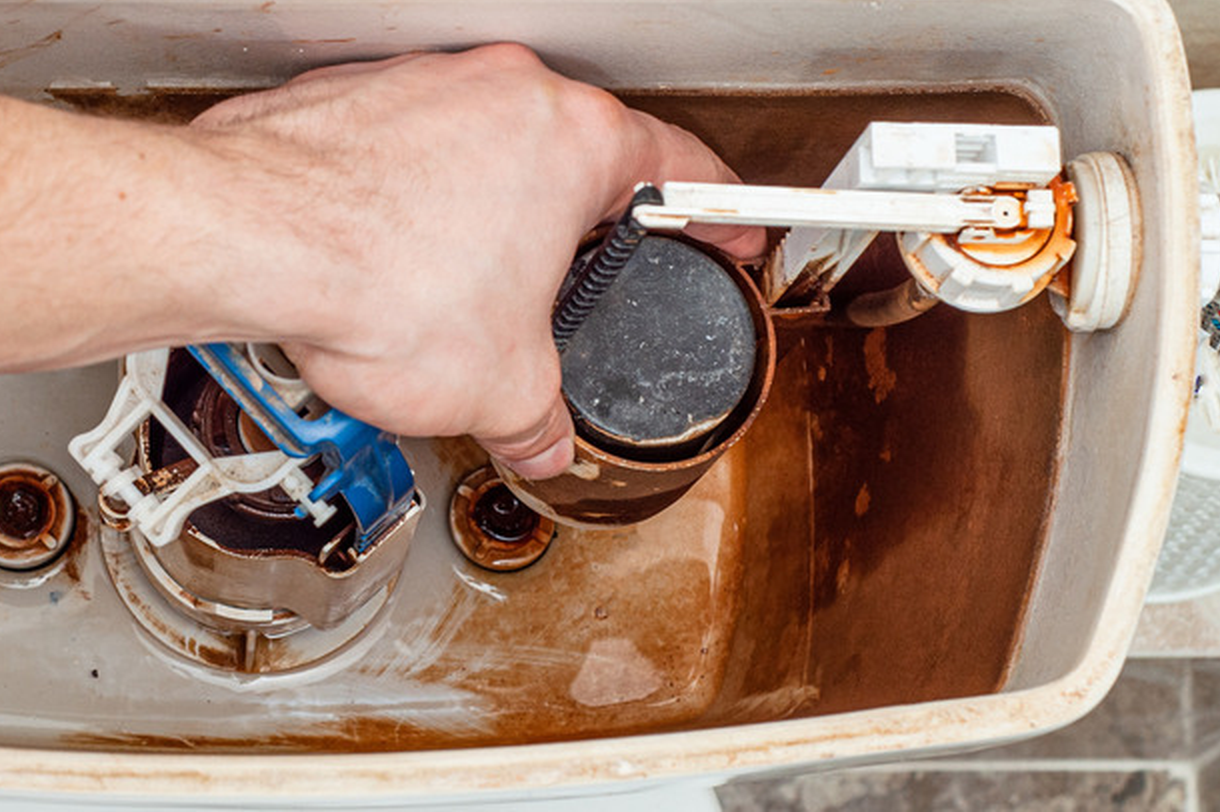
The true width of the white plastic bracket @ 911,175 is 2.8 centimeters.
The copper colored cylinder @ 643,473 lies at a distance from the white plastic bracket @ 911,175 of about 10.9 centimeters.
